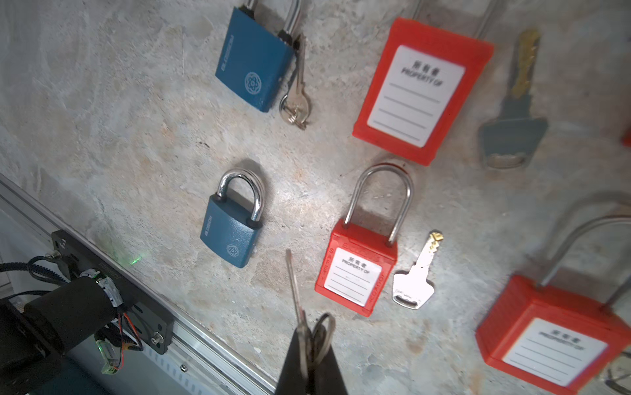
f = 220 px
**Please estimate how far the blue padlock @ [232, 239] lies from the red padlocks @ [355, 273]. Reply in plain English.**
distance from the blue padlock @ [232, 239] to the red padlocks @ [355, 273] is roughly 9.3 cm

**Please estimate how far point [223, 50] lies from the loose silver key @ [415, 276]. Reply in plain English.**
distance from point [223, 50] to the loose silver key @ [415, 276] is roughly 16.9 cm

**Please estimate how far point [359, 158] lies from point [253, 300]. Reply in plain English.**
distance from point [359, 158] to point [253, 300] is roughly 15.1 cm

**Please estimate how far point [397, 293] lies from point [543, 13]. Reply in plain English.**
distance from point [397, 293] to point [543, 13] is roughly 14.0 cm

